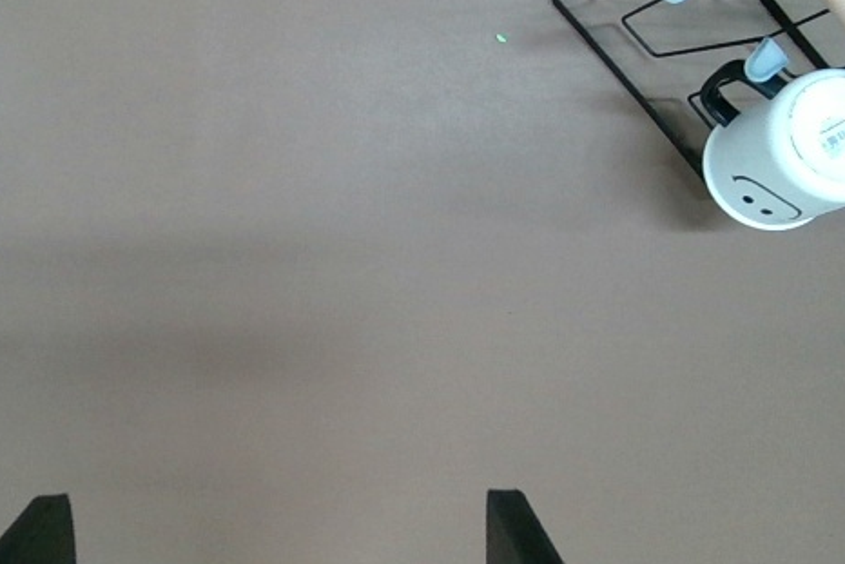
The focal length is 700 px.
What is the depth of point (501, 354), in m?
0.616
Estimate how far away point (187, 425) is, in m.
0.631
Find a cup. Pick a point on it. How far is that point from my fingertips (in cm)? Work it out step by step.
Where the fingertips would meet: pixel (281, 505), depth ≈ 16.4 cm
Cup: pixel (816, 147), depth ≈ 43.6 cm
Ahead = object depth − fingertip depth = 43.6 − 16.4 = 27.2 cm
Right of the fingertips ≈ 31.8 cm
Down from the fingertips ≈ -12.4 cm
Straight-line distance = √(ahead² + right² + down²) = √(27.2² + 31.8² + (-12.4)²) = 43.6 cm
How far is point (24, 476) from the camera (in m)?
0.641
